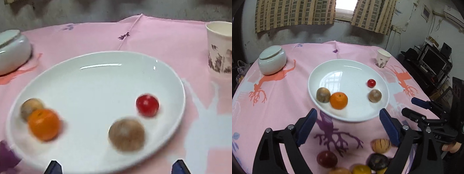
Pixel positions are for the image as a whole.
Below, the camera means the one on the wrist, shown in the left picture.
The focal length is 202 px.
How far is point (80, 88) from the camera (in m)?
0.34
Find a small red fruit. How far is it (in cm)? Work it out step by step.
Position in the image: (147, 105)
Edges: (135, 105), (159, 105)
Size in the image = 159 − 135 = 24 px
Real size ≈ 3.1 cm
Distance from the camera = focal length × real size ÷ size in the image = 202 × 3.1 ÷ 24 = 26.1 cm
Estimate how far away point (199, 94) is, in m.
0.28
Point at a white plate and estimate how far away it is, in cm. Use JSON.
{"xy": [95, 76], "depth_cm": 35.3}
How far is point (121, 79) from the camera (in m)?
0.33
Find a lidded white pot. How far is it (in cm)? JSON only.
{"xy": [6, 56], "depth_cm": 41.3}
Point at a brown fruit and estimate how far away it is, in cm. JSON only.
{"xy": [33, 107], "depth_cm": 27.2}
